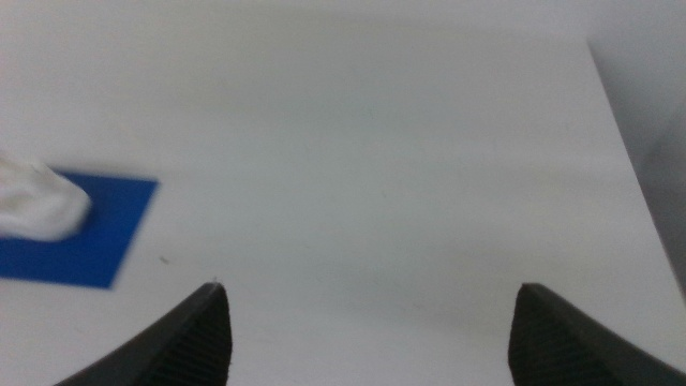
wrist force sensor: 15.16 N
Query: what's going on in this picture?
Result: a gripper with two dark fingers is over a mostly empty light surface, with a flat blue shape and a blurry white item off to the left.
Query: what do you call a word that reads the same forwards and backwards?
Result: it's called a palindrome, like 'level'.
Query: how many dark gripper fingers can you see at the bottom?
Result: two of them
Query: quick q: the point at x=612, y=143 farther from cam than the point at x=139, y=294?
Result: yep
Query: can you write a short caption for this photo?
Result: a blurry view of a pale surface with a white object on something blue at the left edge.
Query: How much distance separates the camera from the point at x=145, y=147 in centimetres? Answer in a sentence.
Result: The point at x=145, y=147 is at a depth of 43.6 cm.
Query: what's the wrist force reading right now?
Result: 15.16 N
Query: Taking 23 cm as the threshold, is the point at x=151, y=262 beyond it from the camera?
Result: yep
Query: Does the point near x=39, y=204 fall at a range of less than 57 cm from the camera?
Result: yep
